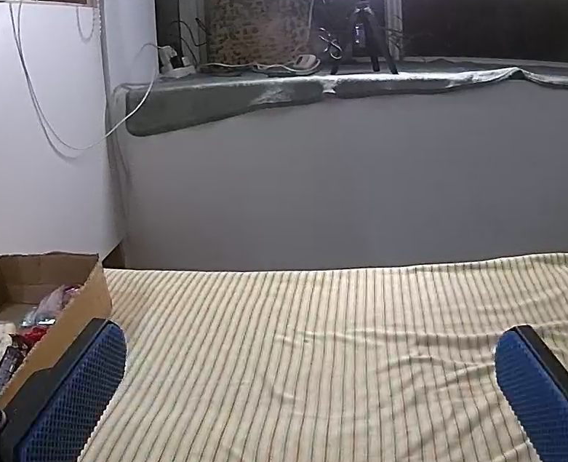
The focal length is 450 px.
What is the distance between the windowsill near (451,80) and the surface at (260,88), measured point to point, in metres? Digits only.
0.368
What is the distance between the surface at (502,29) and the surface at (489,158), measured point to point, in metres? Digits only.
0.881
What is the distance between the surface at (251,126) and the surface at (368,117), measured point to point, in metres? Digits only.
0.227
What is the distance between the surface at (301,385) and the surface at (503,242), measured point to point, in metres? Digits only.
0.730
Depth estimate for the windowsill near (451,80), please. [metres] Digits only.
0.781
